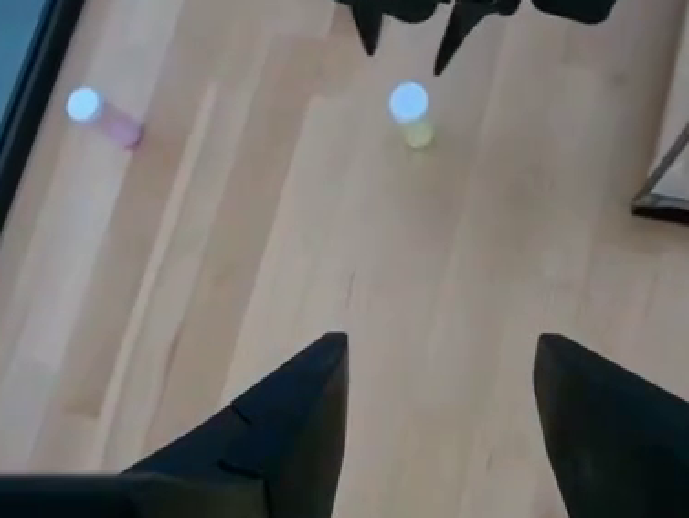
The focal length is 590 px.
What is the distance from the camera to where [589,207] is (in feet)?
1.344

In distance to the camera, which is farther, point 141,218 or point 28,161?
point 28,161

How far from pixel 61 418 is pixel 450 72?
409 mm

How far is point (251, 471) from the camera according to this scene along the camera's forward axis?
6.3 cm

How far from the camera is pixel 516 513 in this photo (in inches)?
14.97

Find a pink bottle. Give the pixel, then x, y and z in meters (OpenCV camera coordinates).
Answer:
(101,116), at (-0.185, -0.109, 0.467)

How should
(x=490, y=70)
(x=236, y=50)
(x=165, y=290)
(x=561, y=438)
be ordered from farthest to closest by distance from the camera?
(x=236, y=50)
(x=165, y=290)
(x=490, y=70)
(x=561, y=438)

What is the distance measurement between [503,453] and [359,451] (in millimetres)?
100

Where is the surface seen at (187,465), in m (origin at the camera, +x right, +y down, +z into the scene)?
(-0.016, 0.022, 0.063)

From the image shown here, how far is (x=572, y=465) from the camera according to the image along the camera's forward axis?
0.286 ft

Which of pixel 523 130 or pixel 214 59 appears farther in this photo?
pixel 214 59

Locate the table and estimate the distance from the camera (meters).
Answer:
(401, 317), 0.427 meters

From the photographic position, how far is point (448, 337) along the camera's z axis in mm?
416

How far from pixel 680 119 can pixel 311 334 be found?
0.290m

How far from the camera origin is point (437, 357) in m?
0.415

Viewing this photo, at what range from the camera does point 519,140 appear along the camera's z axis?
0.433 meters

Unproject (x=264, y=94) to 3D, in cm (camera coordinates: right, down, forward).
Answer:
(-6.5, -13.5, 49.5)

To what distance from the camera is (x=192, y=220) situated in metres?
0.487

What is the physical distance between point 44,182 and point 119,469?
0.254 m
